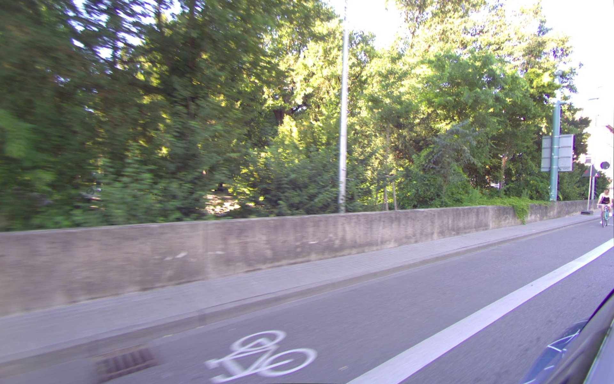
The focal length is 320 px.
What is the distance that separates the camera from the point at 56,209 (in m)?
4.38

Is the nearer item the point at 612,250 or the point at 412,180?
the point at 612,250

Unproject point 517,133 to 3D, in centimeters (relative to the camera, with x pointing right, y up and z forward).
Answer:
(1038, 254, 1535)

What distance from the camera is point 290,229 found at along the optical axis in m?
5.42

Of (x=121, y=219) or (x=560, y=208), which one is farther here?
(x=560, y=208)

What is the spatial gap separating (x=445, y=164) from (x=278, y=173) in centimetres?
740

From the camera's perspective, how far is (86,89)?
4.98m

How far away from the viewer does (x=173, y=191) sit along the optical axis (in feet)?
16.2

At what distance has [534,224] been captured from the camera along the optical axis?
11810mm

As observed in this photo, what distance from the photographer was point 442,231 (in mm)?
8608

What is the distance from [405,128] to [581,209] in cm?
1282

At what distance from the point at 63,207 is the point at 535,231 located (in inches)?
493

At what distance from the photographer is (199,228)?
4.45 m

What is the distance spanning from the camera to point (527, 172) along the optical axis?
63.0 ft

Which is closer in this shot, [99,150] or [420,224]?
[99,150]

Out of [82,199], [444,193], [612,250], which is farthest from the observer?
[444,193]

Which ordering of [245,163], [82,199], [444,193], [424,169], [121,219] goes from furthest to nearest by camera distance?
1. [424,169]
2. [444,193]
3. [245,163]
4. [82,199]
5. [121,219]

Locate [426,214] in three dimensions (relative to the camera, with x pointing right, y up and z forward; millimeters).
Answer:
(3134, -636, 8070)

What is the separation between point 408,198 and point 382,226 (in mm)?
5994

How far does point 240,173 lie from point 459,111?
11.6 m

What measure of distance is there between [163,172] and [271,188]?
6.56 ft

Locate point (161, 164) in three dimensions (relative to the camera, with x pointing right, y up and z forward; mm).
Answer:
(-2290, 374, 5139)

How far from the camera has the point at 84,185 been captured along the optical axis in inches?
185
